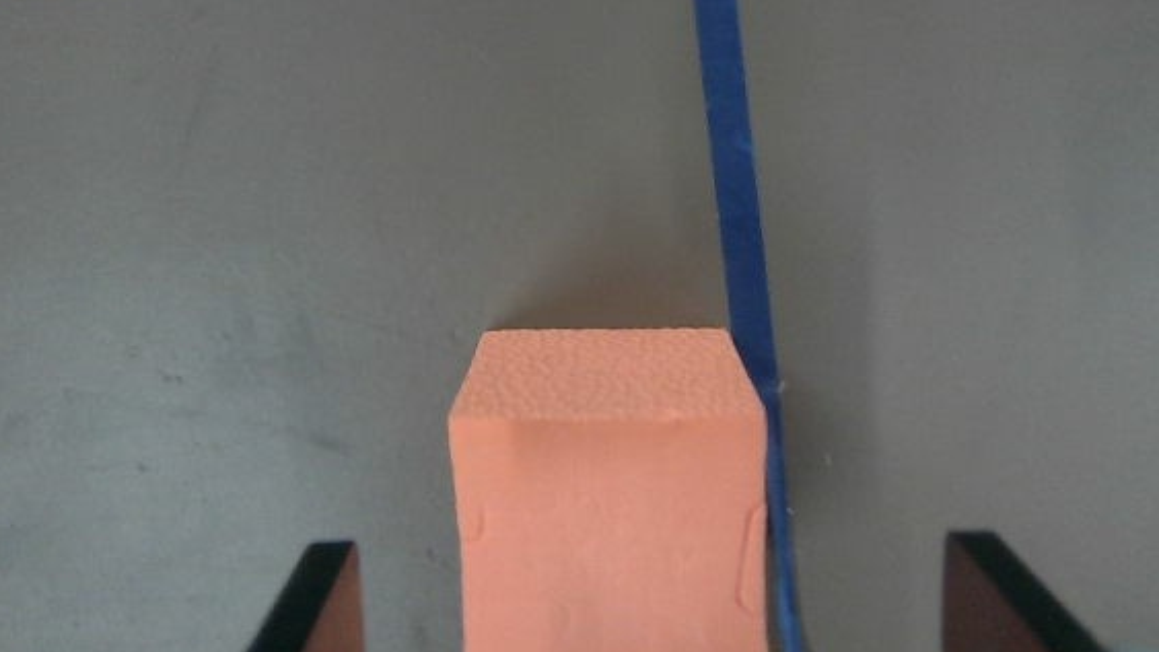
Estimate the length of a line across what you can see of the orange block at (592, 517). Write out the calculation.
Actual size ≈ 5.4 cm
Edges: (459, 520), (764, 515)
Apparent size = √((764 − 459)² + (520 − 515)²) = 305 px
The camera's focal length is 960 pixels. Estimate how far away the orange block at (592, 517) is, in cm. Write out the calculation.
Depth = focal length × actual size / apparent size = 960 × 5.4 / 305 = 17.0 cm
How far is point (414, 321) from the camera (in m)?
0.23
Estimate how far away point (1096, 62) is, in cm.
21.5
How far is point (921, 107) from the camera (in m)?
0.22
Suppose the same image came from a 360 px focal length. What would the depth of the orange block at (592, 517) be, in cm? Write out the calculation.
Depth = focal length × actual size / apparent size = 360 × 5.4 / 305 = 6.4 cm
